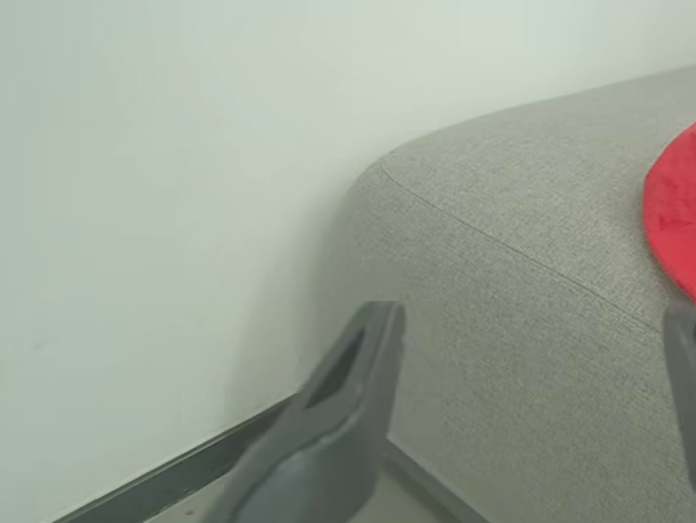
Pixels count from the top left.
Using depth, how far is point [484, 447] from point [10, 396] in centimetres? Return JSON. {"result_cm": 33.4}
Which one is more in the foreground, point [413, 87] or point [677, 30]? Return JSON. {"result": "point [413, 87]"}
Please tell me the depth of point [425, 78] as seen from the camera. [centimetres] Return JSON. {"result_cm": 62.0}
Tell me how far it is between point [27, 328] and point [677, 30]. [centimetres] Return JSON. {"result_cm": 86.0}
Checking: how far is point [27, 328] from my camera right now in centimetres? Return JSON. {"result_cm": 50.4}
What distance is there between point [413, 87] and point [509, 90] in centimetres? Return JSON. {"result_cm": 13.8}
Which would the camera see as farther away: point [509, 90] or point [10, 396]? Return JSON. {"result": "point [509, 90]"}
